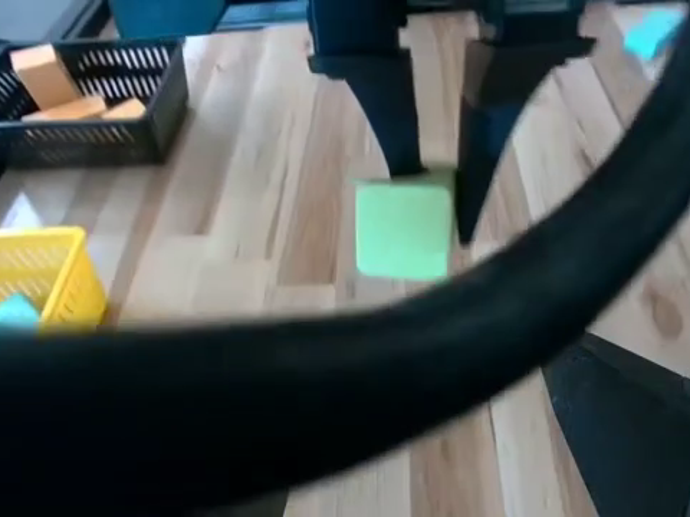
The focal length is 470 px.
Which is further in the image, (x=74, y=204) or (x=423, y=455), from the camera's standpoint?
(x=74, y=204)

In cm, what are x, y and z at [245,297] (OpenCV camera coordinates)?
(-6.2, 2.5, 29.9)

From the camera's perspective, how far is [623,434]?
0.070m

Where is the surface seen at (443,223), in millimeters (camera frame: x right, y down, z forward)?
(28, -10, 128)

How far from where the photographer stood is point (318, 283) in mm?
299

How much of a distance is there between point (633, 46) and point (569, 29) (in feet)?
1.228

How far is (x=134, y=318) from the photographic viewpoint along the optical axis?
11.87 inches

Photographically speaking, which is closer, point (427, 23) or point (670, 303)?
point (670, 303)

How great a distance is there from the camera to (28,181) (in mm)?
389

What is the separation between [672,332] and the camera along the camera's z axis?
0.247 m

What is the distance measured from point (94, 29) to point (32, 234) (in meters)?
0.341

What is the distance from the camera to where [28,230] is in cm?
27.7

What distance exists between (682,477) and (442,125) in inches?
13.77

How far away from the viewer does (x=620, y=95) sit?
375 millimetres

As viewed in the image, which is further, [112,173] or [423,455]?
[112,173]

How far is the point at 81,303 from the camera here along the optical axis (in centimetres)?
27.7

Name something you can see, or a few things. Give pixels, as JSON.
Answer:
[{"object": "cable", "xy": [404, 338]}]

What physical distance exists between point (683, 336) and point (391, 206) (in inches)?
8.75
